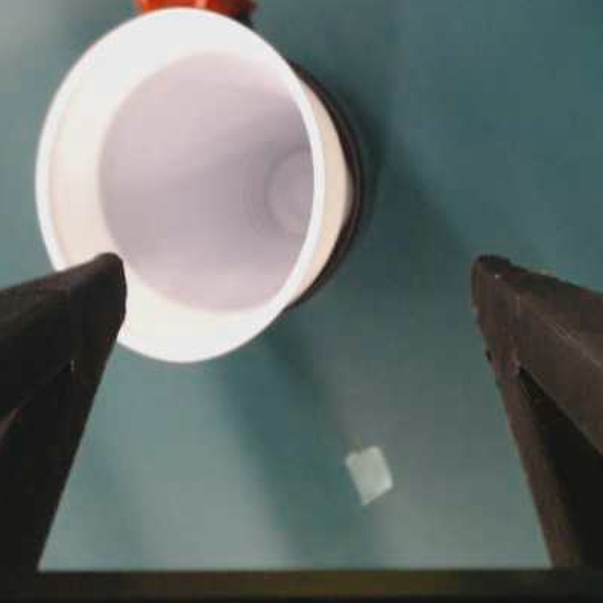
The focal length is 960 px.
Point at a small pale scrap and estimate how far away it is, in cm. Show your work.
Location: (368, 467)
Opposite edges: (361, 451), (380, 496)
Apparent size = sqrt((380 - 361)^2 + (496 - 451)^2) = 49 px
Physical size: about 1.7 cm
Depth = focal length * physical size / apparent size = 960 * 1.7 / 49 = 33.3 cm
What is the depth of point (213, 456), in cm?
32.6
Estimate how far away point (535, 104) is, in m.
0.30
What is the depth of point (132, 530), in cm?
33.3
